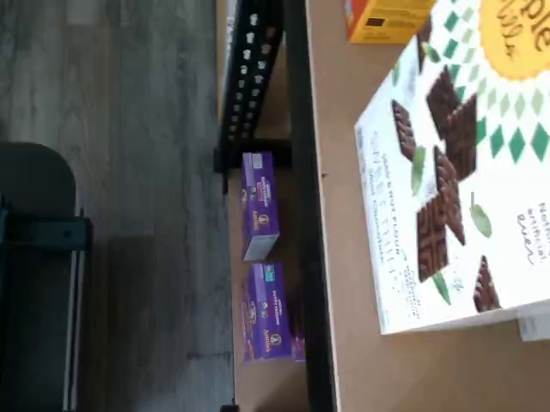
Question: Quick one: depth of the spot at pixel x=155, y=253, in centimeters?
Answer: About 101.5 centimeters from the camera.

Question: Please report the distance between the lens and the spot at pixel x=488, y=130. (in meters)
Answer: Maybe 0.195 meters.

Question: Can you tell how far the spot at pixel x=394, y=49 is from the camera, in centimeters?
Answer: Roughly 37.2 centimeters.

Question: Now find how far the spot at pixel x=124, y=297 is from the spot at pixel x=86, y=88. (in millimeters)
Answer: Around 452 millimeters, point to point.

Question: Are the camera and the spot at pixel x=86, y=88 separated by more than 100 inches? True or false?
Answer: false

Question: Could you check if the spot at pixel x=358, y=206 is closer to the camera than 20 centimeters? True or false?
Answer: false

